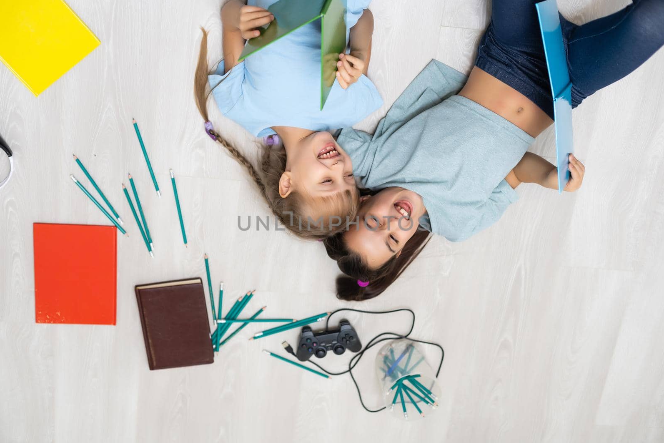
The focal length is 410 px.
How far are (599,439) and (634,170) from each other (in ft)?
2.67

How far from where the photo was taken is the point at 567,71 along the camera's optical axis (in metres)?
0.97

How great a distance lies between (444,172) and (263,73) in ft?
1.63

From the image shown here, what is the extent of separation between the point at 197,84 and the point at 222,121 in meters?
0.11

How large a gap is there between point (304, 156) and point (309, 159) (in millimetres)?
22

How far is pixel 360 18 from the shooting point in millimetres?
1039

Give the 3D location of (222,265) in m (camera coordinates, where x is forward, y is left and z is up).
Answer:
(1.14, 0.30, -0.12)

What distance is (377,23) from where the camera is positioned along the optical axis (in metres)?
1.09

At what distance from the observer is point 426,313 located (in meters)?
1.20

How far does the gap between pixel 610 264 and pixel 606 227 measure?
11 centimetres

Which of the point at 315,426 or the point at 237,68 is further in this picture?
the point at 315,426

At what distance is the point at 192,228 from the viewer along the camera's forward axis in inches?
44.5

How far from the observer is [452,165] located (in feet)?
3.33

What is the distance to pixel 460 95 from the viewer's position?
3.52 ft

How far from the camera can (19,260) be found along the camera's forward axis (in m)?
1.10

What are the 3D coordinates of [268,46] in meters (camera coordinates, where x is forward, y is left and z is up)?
(0.95, 0.15, 0.40)

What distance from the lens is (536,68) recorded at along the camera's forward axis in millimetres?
1001

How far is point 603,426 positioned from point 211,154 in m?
1.41

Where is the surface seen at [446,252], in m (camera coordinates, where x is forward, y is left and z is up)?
(1.18, -0.33, -0.09)
